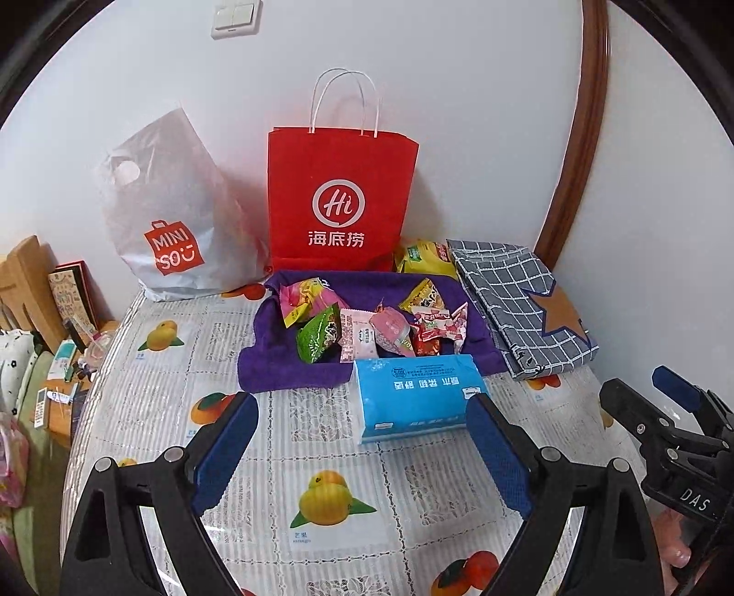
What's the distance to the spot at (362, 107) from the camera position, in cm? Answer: 41.1cm
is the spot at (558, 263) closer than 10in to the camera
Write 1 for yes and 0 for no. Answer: 0
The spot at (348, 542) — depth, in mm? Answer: 211mm
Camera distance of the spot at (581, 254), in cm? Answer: 55.5cm
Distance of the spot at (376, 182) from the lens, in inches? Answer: 16.0in
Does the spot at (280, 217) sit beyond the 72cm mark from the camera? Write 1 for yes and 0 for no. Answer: 0
